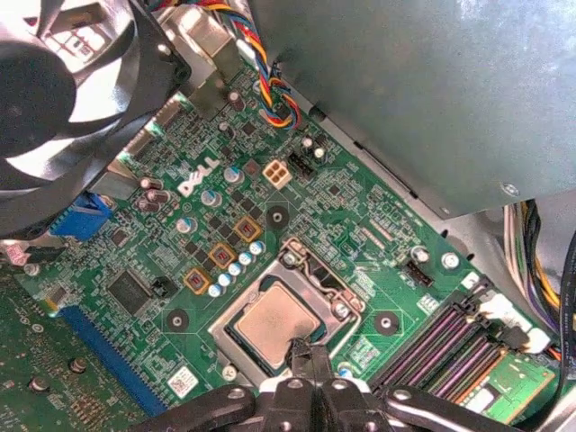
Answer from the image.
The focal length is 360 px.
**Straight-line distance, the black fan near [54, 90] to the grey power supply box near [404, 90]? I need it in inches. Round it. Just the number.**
4

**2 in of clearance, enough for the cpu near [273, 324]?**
Yes

